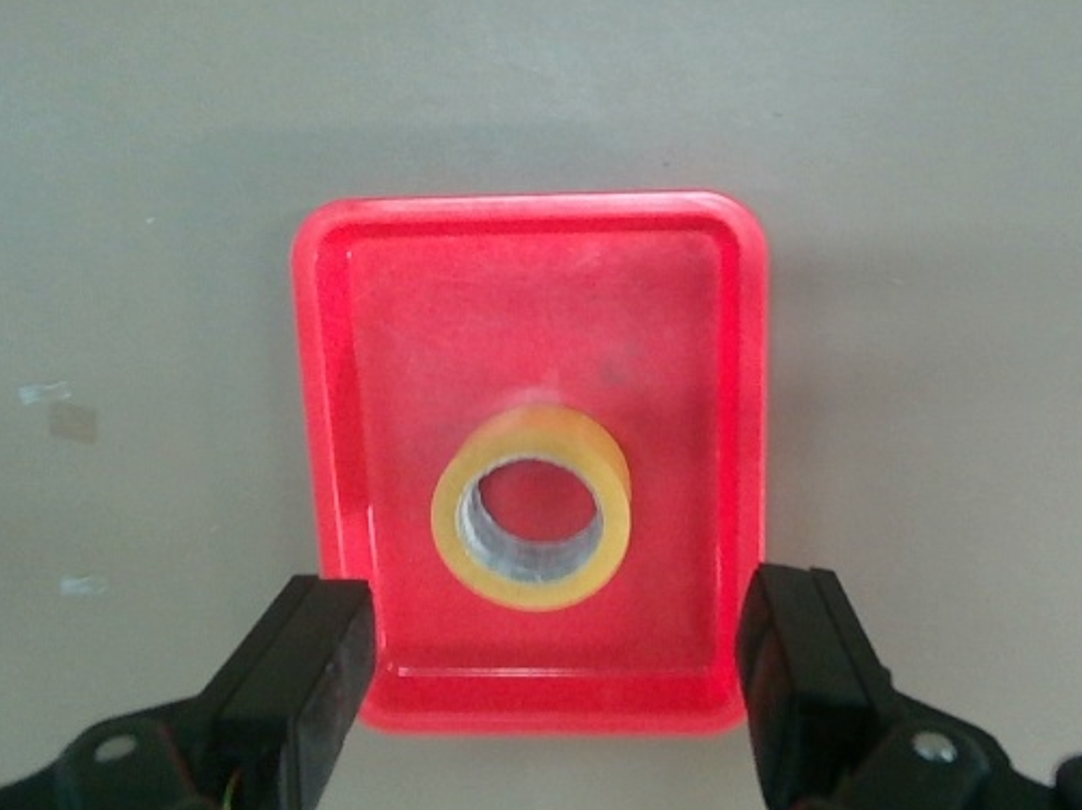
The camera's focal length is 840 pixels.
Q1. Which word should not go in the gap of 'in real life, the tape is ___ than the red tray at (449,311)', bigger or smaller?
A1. Bigger

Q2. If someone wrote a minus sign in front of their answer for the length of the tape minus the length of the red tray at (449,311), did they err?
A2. No

